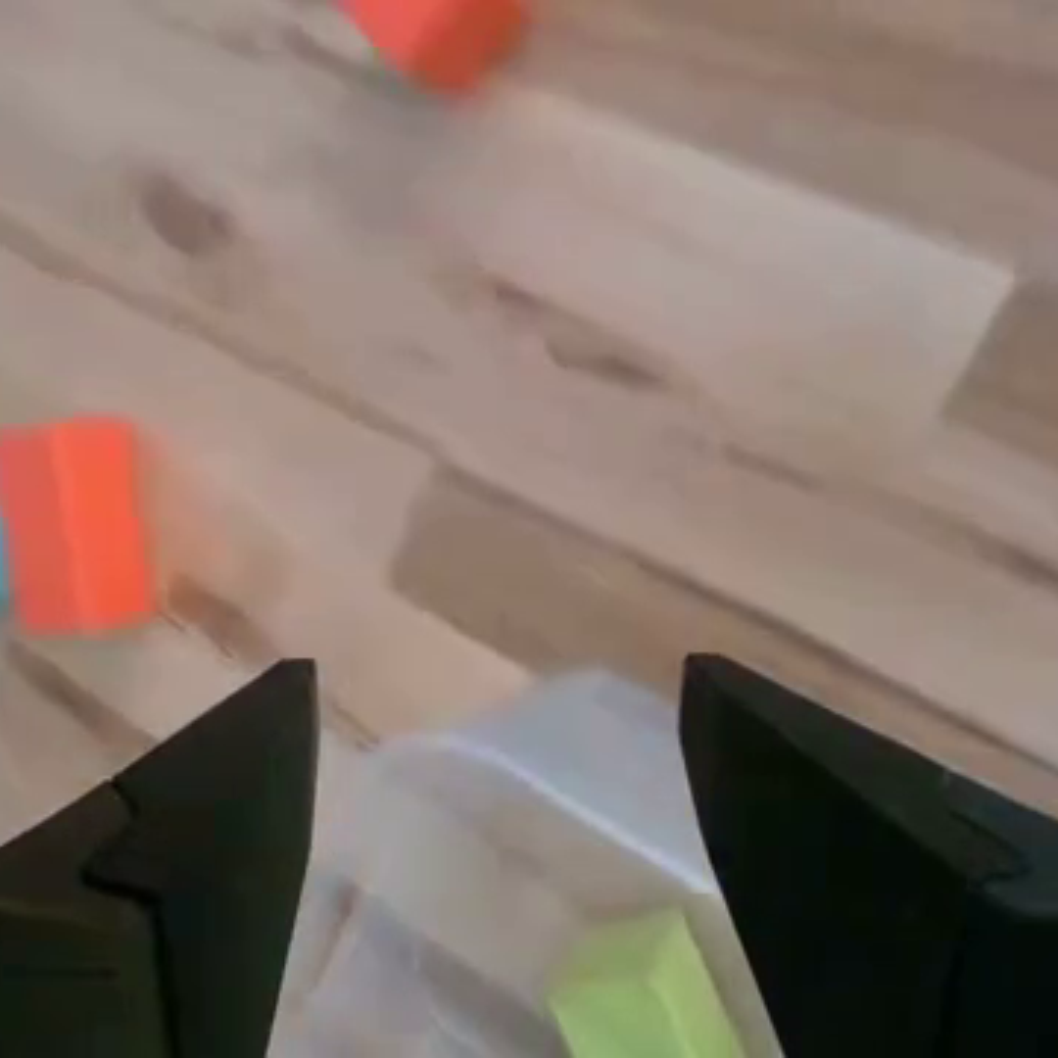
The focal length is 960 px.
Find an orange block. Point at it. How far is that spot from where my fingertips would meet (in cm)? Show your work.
Where the fingertips would meet: at (514, 694), depth ≈ 10.9 cm
Orange block: at (66, 483), depth ≈ 27.3 cm
Forward = object depth − fingertip depth = 27.3 − 10.9 = 16.4 cm
Right of the fingertips ≈ -11.3 cm
Down from the fingertips ≈ -3.2 cm
Distance = √(forward² + right² + down²) = √(16.4² + (-11.3)² + (-3.2)²) = 20.2 cm
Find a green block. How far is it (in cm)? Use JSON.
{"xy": [633, 1000], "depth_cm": 21.4}
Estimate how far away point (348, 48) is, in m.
0.249
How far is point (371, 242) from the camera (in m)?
0.254
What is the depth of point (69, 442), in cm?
27.4
